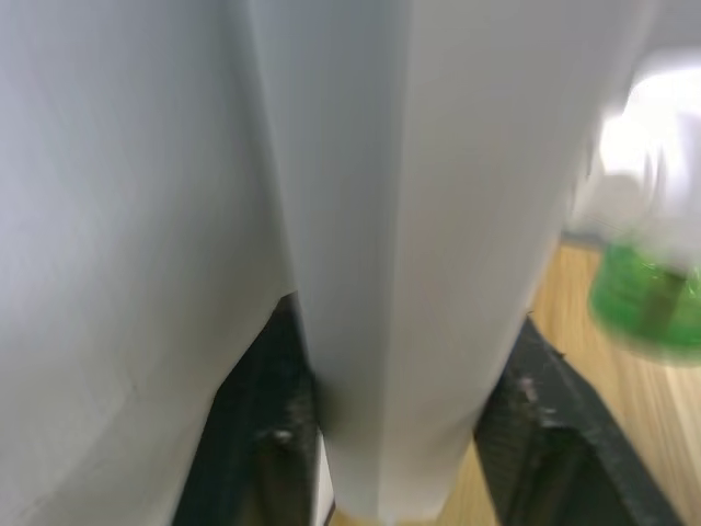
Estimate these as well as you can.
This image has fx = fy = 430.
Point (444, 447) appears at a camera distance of seventy-six millimetres.
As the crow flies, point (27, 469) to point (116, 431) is thirteen millimetres.
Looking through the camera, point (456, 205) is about forty-nine millimetres away.
